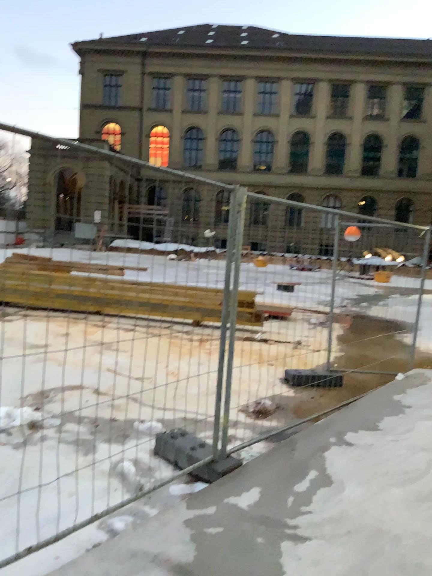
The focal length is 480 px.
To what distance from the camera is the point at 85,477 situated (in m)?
3.05

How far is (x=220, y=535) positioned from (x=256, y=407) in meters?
1.21

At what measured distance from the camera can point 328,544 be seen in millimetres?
2449

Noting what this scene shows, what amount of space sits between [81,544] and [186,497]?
2.20ft

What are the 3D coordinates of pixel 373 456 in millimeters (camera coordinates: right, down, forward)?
(1130, 1249, 3410)

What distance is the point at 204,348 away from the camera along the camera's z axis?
3.02 m

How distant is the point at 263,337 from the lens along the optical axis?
3564mm

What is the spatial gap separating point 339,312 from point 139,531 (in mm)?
2617

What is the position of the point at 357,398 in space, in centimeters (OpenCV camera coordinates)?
(138, 113, 462)

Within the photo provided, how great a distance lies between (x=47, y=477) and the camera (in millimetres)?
3008

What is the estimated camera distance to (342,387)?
15.1 feet

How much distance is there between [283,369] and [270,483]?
1003 mm

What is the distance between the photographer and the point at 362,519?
2664 mm

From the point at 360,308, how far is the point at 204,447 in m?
2.23

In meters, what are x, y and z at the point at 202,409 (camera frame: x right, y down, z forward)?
(-0.08, 0.82, 3.08)

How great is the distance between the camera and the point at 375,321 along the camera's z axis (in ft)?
16.1

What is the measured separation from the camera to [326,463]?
3289 mm
